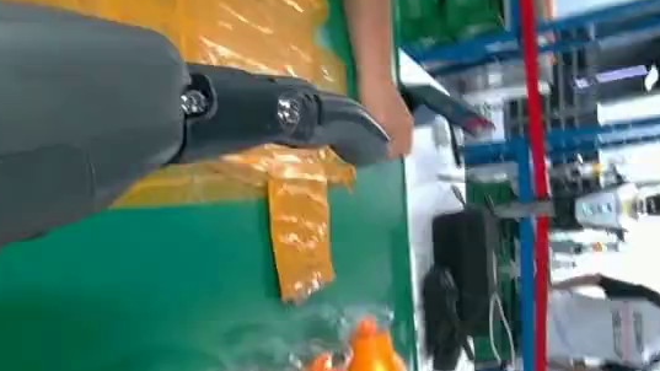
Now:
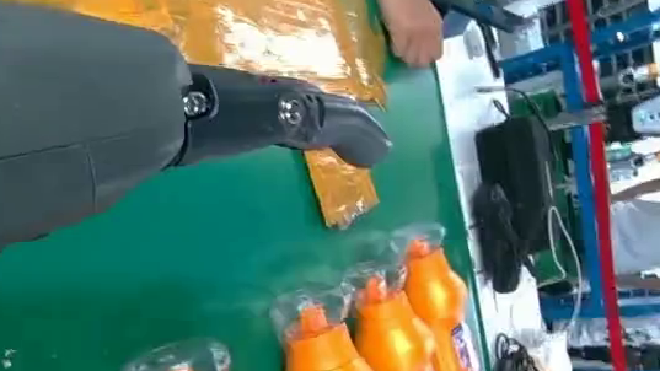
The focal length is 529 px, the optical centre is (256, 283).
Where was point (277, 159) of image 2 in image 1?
[243, 227]
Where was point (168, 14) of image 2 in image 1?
hidden
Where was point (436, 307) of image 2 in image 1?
out of view
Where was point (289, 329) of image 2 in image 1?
out of view
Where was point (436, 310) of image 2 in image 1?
out of view
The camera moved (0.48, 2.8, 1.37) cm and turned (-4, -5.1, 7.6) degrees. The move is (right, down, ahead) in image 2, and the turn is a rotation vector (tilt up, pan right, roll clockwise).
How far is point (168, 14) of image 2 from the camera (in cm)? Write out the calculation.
In image 1: hidden, so can't triangulate
Depth by eye ≈ 35.5 cm
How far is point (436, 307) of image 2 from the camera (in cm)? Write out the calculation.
In image 1: out of view, so can't triangulate
Depth by eye ≈ 55.6 cm
